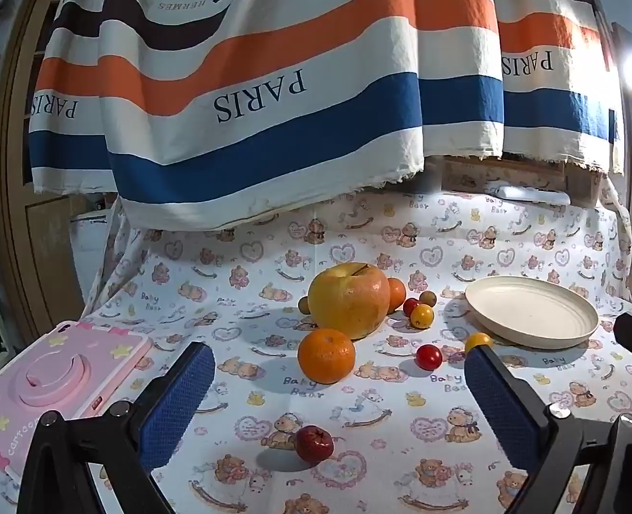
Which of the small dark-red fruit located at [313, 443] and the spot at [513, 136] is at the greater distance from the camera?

Probably the spot at [513, 136].

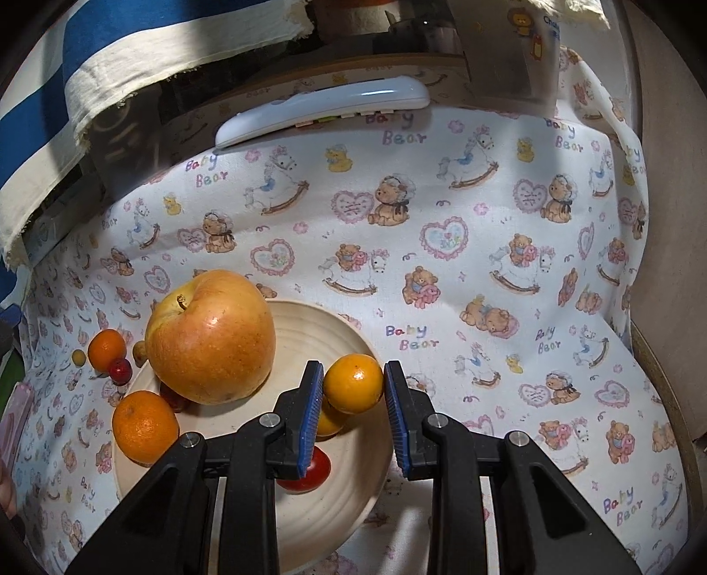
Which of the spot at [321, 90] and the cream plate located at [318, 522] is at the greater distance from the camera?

Probably the spot at [321, 90].

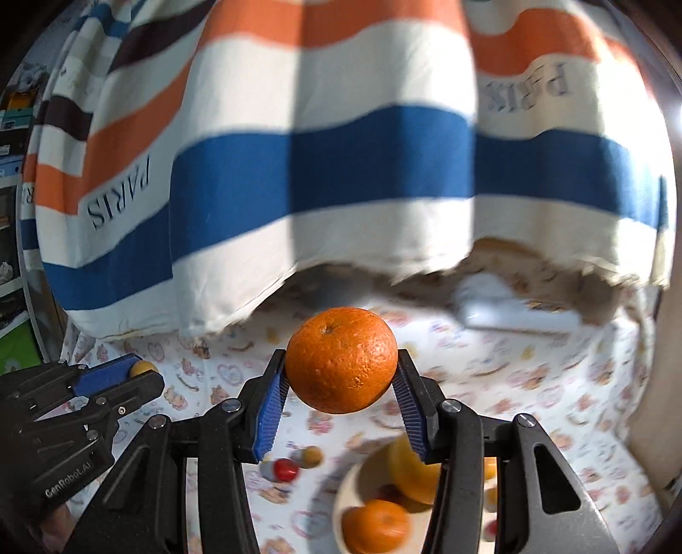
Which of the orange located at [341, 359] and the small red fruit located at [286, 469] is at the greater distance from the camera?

Probably the small red fruit.

